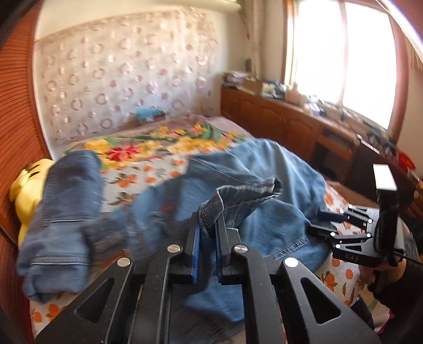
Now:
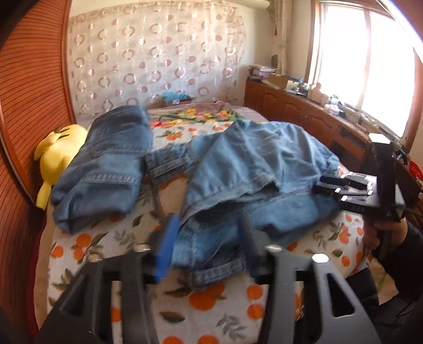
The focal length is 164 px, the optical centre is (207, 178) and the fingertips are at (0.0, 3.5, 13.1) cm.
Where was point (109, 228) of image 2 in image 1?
[70, 300]
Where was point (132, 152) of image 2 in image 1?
[75, 221]
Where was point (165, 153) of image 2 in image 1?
[106, 223]
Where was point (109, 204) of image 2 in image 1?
[62, 286]
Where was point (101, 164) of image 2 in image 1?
[46, 243]
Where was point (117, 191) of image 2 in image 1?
[66, 271]
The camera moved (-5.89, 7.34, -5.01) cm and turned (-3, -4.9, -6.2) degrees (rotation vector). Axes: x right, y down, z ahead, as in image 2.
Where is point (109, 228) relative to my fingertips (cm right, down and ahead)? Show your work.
Same point in image 1: (70, 300)
Lens distortion: too large to triangulate
Estimated depth ≈ 18.6 cm
Right of the camera ≈ -13.3 cm
Down from the camera ≈ 6.8 cm
Offset = (right, down, depth) − fingertips = (-13.3, 6.8, 18.6) − (0.0, 3.5, 13.1) = (-13.3, 3.3, 5.5) cm
Between the fingers? no
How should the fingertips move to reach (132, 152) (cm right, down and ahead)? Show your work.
Same point in image 1: (75, 221)
Lens distortion: too large to triangulate
Estimated depth ≈ 23.8 cm
Right of the camera ≈ -12.0 cm
Down from the camera ≈ -4.2 cm
Offset = (right, down, depth) − fingertips = (-12.0, -4.2, 23.8) − (0.0, 3.5, 13.1) = (-12.0, -7.7, 10.7) cm
Between the fingers? no
